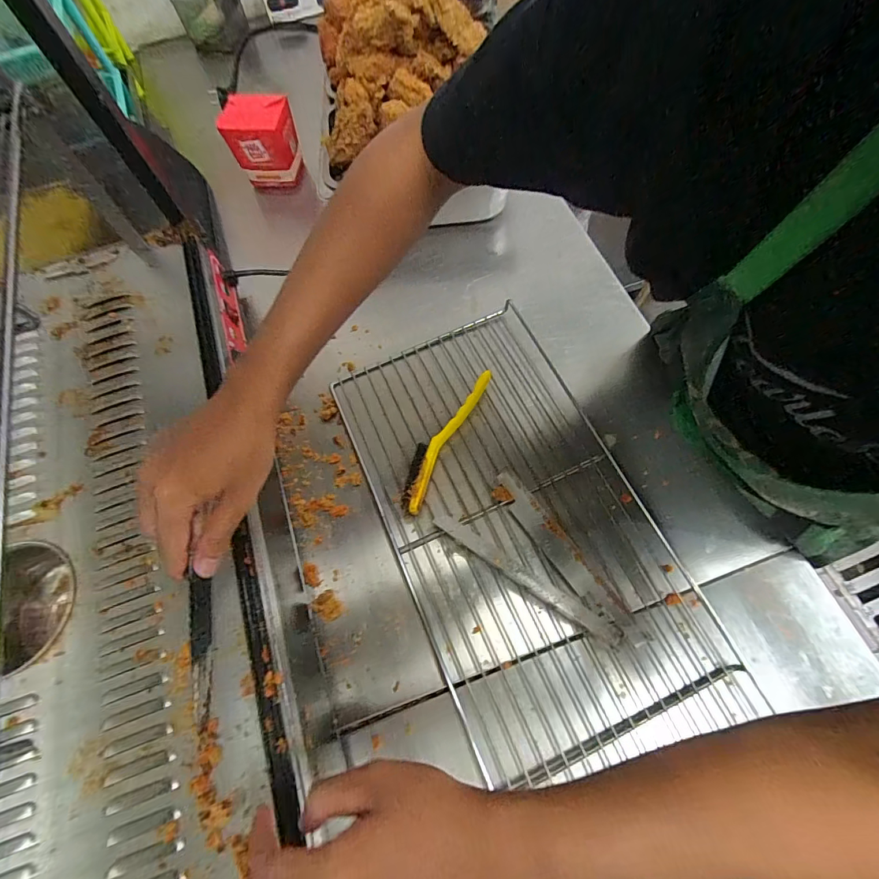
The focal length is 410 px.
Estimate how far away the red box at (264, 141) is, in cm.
73.9
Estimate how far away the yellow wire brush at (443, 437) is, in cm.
55.7
